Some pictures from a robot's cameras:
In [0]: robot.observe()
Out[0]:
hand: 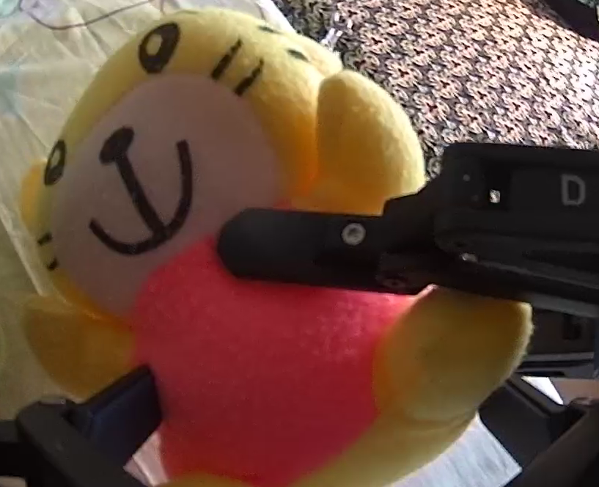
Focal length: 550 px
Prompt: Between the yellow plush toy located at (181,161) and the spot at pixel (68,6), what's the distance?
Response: about 22.9 centimeters

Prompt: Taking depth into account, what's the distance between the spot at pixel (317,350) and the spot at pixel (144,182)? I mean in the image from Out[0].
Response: about 6.0 centimeters

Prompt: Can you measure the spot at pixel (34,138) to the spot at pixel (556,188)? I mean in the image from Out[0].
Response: about 23.5 centimeters

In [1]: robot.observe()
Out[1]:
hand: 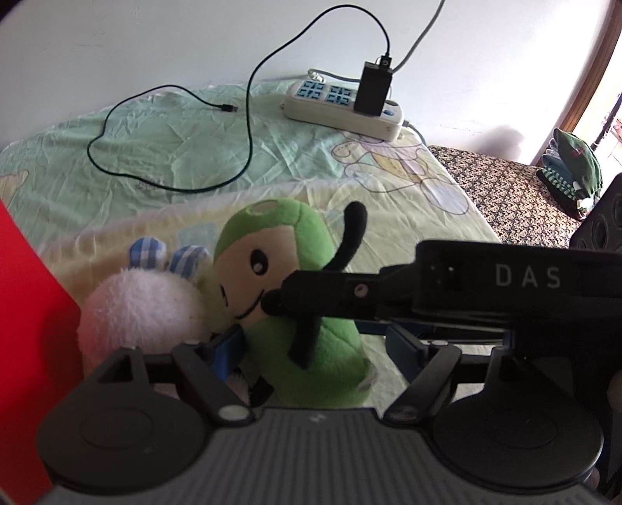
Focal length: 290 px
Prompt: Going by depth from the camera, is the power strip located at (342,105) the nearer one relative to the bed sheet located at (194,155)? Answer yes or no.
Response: no

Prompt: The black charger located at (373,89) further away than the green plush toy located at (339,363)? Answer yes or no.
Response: yes

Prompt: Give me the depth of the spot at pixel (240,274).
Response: about 14.1 centimeters

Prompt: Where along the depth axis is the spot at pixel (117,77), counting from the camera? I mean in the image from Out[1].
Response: about 31.5 centimeters

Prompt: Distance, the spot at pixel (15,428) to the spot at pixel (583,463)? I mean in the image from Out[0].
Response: about 10.0 centimeters

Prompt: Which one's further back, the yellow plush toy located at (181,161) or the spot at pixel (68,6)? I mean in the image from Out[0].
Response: the spot at pixel (68,6)

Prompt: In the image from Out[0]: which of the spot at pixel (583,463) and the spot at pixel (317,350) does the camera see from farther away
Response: the spot at pixel (317,350)

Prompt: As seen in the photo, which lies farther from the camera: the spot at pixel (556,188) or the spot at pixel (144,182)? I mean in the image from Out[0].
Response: the spot at pixel (144,182)

